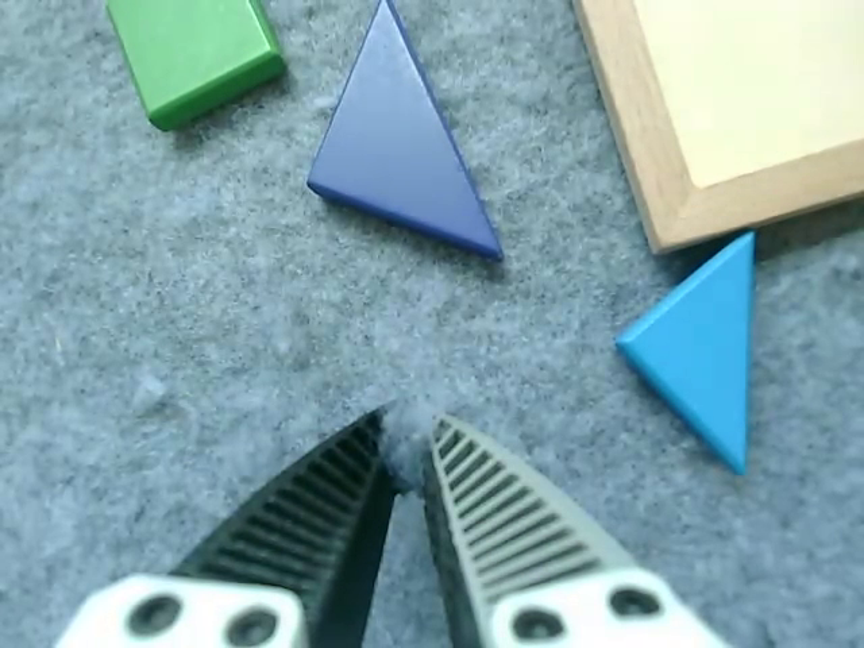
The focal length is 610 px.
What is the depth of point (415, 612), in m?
0.129
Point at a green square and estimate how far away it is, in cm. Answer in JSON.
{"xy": [192, 53], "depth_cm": 14.2}
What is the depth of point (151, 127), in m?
0.152
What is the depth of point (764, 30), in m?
0.124
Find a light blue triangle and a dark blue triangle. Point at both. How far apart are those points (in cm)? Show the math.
Light blue triangle: at (701, 351), depth ≈ 11.7 cm
Dark blue triangle: at (397, 149), depth ≈ 13.1 cm
Offset in the image plane ≈ 7.3 cm
Depth offset = 13.1 − 11.7 = 1.4 cm
Total distance = √(offset in the image plane² + depth offset²) = √(7.3² + 1.4²) = 7.4 cm
